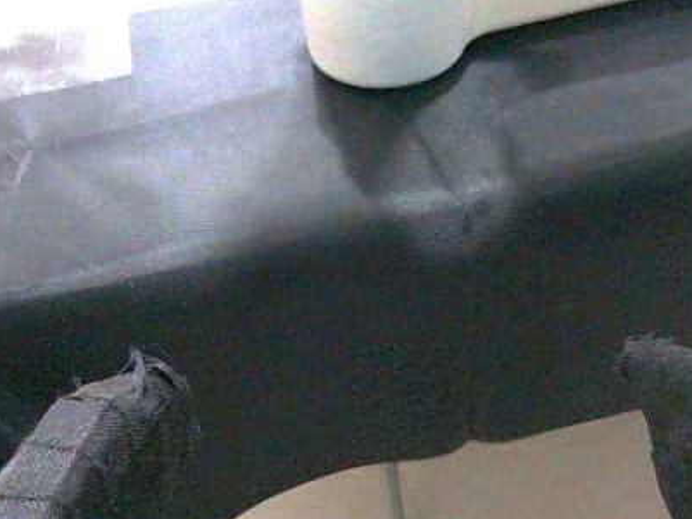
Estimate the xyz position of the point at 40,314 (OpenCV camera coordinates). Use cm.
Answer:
(-9.9, 1.8, 23.1)

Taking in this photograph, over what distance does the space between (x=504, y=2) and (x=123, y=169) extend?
0.160 m

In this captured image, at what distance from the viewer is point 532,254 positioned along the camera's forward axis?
0.251 m

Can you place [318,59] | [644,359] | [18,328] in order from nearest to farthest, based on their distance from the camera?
[644,359]
[18,328]
[318,59]

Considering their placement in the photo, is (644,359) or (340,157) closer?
(644,359)

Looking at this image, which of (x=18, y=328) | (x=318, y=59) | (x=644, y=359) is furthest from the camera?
(x=318, y=59)

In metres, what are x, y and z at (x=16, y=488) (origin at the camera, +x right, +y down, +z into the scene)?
(-0.032, 0.023, 0.068)

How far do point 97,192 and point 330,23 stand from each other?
104 mm

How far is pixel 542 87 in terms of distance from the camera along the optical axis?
27.4cm

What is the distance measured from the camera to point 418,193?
24.4cm

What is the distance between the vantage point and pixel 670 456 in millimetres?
91

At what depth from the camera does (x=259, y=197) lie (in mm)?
250

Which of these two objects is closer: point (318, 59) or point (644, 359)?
point (644, 359)

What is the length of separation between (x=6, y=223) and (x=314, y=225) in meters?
0.110

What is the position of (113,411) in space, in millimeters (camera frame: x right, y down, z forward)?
(-27, 18, 82)

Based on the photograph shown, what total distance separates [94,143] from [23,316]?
3.16 inches

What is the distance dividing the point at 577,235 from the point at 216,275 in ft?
0.413

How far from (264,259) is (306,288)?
0.058 ft

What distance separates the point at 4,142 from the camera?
28.5 cm

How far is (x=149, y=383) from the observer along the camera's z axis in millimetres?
91

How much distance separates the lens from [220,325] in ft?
0.802

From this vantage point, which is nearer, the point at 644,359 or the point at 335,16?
the point at 644,359

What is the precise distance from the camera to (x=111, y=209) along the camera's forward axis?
9.92 inches
